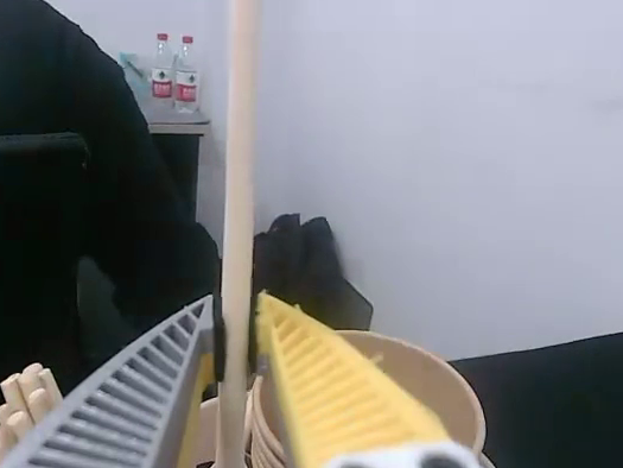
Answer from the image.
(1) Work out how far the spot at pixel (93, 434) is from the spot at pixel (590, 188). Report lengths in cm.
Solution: 67.5 centimetres.
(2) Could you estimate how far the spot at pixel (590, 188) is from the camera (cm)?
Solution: 64.8 centimetres.
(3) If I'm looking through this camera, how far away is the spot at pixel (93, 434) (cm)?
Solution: 8.0 centimetres.
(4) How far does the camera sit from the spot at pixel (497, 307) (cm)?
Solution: 77.9 centimetres.
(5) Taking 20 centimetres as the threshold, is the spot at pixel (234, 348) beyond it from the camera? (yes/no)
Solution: No.
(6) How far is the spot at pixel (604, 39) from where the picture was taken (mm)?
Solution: 618 millimetres.
